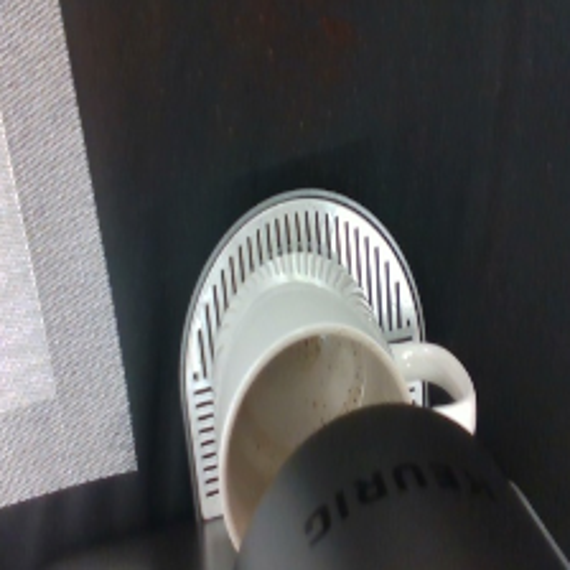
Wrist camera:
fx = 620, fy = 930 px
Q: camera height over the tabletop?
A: The lens's height over the tabletop is 37.7cm.
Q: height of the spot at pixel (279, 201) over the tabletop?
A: Measured up from the tabletop, the spot at pixel (279, 201) is at 2.3cm.
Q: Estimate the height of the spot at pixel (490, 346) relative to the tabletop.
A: The spot at pixel (490, 346) is 0.0cm above the tabletop.
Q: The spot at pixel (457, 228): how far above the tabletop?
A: Measured up from the tabletop, the spot at pixel (457, 228) is at 0.0cm.
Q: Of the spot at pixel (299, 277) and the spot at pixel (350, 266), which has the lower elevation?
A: The one that's lower is the spot at pixel (350, 266).
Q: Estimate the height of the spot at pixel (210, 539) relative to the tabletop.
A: Measured up from the tabletop, the spot at pixel (210, 539) is at 3.3cm.
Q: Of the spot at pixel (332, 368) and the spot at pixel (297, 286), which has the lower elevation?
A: The one that's lower is the spot at pixel (332, 368).
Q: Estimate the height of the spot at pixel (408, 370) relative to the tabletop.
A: Relative to the tabletop, the height of the spot at pixel (408, 370) is 4.7cm.
